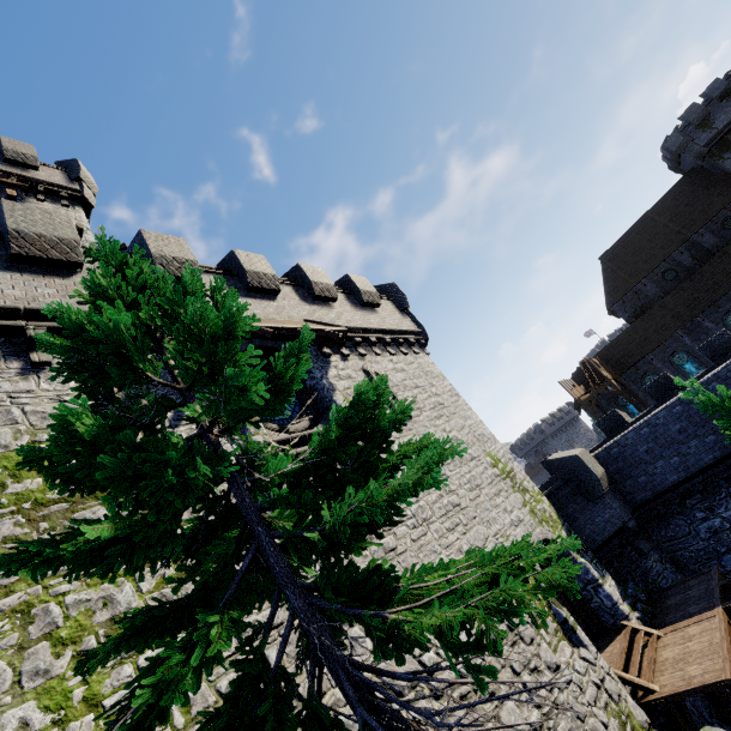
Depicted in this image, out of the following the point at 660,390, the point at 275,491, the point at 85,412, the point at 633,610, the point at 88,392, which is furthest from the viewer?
the point at 660,390

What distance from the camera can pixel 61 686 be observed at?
510 cm

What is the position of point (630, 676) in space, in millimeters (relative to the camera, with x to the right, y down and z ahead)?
(7362, 8630, 10582)

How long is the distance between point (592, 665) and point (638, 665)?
2058 millimetres

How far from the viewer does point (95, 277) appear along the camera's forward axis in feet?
17.4

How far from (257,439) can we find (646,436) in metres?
16.4

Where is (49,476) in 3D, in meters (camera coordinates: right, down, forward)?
(-3.63, 1.27, 4.47)

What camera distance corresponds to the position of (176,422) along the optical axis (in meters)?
8.74

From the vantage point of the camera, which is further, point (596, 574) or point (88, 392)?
point (596, 574)

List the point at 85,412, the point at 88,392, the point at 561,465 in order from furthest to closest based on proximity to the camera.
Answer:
the point at 561,465 > the point at 88,392 > the point at 85,412

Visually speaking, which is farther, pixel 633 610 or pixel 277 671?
pixel 633 610

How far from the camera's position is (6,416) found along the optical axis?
6933 mm

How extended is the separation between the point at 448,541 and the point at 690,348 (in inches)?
1442

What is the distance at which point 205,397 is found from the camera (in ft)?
14.2

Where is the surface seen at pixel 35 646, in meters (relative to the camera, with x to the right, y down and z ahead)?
(-4.41, 3.76, 5.22)

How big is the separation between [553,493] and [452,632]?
1519 cm

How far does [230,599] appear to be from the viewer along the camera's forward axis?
3.79 metres

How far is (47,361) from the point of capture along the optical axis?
25.9 feet

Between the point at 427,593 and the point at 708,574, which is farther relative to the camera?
the point at 708,574

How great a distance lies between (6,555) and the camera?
11.6 ft

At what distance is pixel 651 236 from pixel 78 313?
1963 inches

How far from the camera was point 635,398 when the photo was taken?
34644 millimetres

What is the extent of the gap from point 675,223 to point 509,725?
160ft
